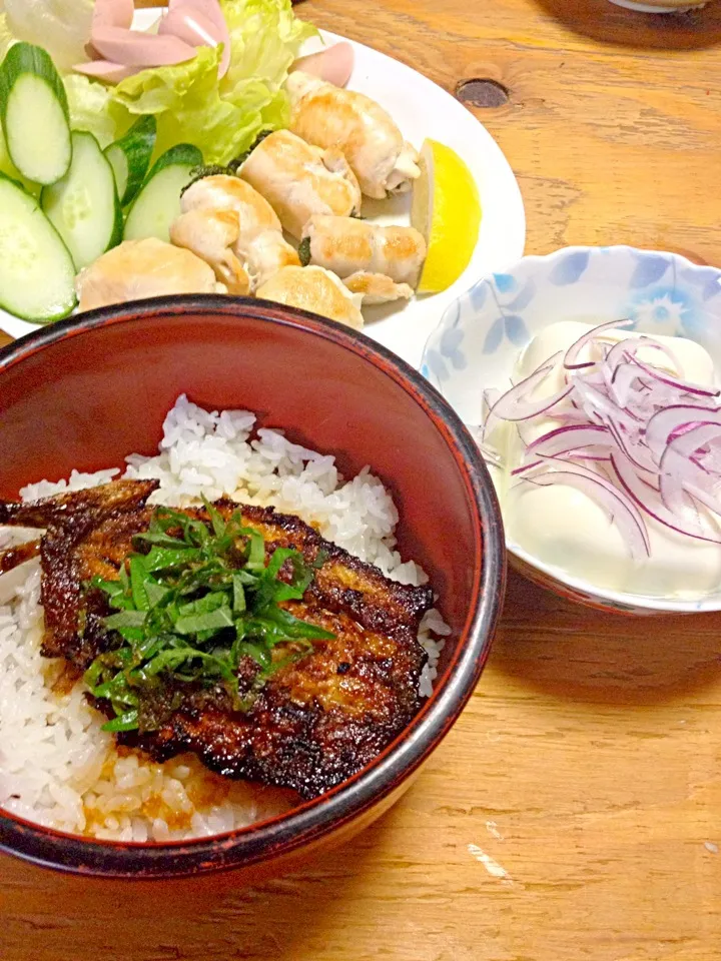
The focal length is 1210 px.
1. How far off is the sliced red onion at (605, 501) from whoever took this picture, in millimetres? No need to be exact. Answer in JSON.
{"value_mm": 357}
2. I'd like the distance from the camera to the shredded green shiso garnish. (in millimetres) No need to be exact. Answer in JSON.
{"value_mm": 305}
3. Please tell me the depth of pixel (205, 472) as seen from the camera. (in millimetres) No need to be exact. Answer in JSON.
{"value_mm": 349}
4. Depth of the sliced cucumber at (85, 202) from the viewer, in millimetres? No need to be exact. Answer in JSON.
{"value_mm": 449}
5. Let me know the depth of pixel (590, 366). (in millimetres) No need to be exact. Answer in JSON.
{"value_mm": 377}
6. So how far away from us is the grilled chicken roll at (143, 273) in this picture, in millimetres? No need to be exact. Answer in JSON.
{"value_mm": 416}
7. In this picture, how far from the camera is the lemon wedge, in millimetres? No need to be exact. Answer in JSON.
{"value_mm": 446}
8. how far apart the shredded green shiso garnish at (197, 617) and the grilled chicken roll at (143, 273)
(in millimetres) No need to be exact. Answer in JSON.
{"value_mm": 157}
